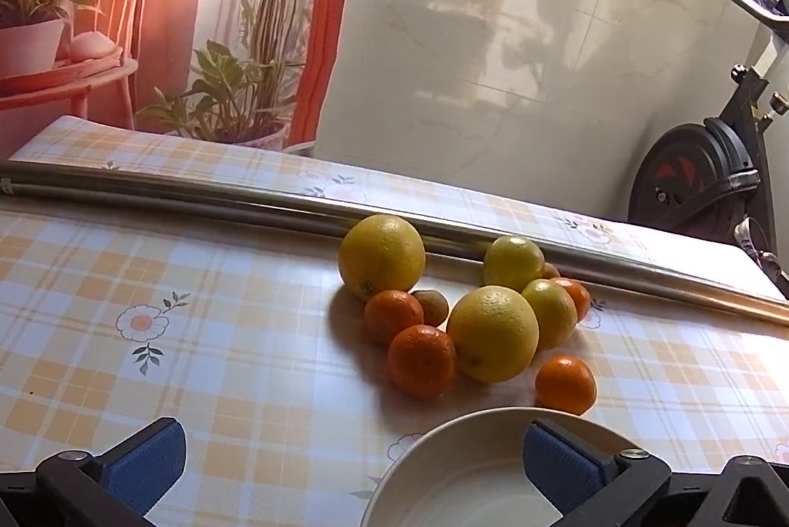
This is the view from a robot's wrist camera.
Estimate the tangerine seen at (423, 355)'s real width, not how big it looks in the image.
Approx. 38 millimeters
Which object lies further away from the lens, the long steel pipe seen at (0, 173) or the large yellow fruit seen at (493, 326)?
The long steel pipe
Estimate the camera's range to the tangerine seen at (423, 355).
Approx. 280 millimeters
